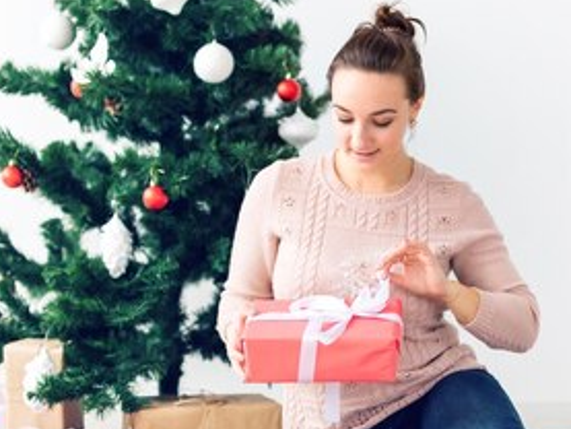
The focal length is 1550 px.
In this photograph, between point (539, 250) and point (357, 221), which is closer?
point (357, 221)

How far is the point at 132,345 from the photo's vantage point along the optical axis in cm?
294

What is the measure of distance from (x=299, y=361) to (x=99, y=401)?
640 mm

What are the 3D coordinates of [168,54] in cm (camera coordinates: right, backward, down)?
(-23, -305, -31)

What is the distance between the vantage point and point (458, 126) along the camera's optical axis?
368 centimetres

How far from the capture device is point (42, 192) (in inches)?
121

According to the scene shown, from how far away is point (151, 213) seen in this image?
296 cm

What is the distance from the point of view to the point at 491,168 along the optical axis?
145 inches

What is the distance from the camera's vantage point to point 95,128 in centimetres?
304

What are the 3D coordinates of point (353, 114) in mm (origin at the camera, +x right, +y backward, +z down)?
(110, -2496, -161)

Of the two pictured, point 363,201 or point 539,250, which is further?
point 539,250

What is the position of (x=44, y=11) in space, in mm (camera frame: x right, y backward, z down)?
(-564, -3652, -475)

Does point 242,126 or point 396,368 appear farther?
point 242,126

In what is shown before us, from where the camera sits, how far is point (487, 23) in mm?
3682

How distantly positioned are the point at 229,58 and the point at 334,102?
17.9 inches

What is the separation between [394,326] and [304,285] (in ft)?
0.78

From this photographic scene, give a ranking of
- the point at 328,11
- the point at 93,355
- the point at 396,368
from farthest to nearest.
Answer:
the point at 328,11 > the point at 93,355 > the point at 396,368

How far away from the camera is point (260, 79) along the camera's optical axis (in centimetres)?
299

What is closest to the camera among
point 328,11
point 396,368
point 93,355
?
point 396,368

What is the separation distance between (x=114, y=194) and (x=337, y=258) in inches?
22.9

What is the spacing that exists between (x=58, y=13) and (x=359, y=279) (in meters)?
0.93

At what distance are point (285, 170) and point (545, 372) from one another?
1268 mm

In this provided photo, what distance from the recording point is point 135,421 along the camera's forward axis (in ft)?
9.47
